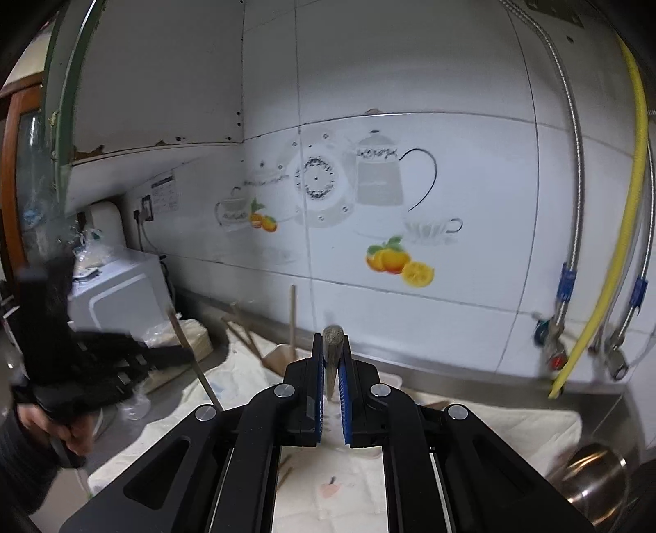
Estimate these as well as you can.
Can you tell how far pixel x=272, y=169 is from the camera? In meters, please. 0.381 meters
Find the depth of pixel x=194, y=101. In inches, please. 10.9 inches
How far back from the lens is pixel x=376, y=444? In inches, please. 2.6 inches
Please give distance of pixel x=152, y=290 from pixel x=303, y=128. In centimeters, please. 53.3 centimeters
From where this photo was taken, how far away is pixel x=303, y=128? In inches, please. 12.9 inches
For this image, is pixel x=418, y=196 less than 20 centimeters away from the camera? No
